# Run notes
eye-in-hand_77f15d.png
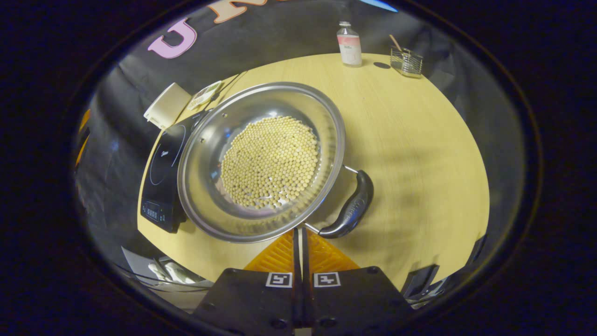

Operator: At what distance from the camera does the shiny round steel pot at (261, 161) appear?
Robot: roughly 24.7 cm
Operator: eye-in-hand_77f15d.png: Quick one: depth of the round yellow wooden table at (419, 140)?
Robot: roughly 20.2 cm
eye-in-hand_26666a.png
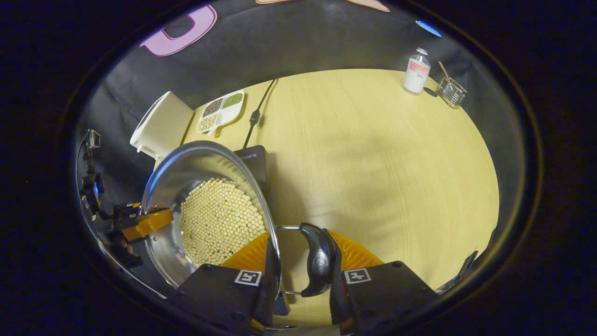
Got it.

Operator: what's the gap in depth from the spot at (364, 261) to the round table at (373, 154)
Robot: roughly 16.9 cm
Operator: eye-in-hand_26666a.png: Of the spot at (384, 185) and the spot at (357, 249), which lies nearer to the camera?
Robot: the spot at (357, 249)
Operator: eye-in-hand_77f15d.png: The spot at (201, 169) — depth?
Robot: roughly 24.5 cm
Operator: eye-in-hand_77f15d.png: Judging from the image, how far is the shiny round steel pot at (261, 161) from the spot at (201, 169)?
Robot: roughly 12.7 cm
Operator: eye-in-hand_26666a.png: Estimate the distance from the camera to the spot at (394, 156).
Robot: roughly 23.9 cm
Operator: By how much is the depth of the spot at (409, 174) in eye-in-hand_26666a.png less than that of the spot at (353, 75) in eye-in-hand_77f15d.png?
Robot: 8.4 cm
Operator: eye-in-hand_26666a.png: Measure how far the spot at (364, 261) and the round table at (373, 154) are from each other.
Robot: roughly 21.9 cm
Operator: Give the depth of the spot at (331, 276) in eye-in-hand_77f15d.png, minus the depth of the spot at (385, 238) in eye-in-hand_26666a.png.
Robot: -12.9 cm
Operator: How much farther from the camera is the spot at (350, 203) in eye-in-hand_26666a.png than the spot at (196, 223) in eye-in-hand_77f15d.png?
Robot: 6.3 cm
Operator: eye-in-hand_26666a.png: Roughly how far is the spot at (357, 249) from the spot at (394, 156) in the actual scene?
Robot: roughly 21.9 cm
